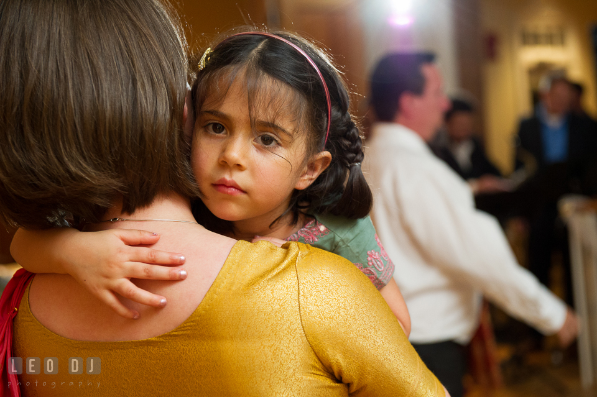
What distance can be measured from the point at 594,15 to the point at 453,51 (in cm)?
177

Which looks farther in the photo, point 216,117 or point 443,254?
point 443,254

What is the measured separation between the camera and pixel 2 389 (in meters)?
0.82

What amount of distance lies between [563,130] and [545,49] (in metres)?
1.23

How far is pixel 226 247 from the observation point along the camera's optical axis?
74 cm

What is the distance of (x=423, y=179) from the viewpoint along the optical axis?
212 cm

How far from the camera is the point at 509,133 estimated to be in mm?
5605

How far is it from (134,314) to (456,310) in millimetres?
1687

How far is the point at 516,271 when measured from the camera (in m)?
2.11

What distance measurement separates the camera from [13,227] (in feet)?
2.80

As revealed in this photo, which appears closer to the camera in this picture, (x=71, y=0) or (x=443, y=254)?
(x=71, y=0)

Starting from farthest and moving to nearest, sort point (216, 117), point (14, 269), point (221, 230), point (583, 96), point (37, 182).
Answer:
point (583, 96) > point (14, 269) > point (221, 230) > point (216, 117) > point (37, 182)

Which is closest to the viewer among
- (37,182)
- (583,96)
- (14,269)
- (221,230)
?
(37,182)

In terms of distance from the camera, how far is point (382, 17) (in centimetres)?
525

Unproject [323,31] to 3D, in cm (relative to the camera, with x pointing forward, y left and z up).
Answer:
(515, -25, 165)

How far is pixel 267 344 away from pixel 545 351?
4264mm

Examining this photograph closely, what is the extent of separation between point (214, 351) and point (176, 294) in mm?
92

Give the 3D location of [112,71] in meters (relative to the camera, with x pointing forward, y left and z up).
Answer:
(0.71, 0.25, 0.17)

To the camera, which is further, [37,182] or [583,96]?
[583,96]

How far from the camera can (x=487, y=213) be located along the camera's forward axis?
3.88 meters

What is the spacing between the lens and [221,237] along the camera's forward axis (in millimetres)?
761

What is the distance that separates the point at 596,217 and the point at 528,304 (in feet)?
5.00

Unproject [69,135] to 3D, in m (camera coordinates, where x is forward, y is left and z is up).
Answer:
(0.69, 0.31, 0.08)
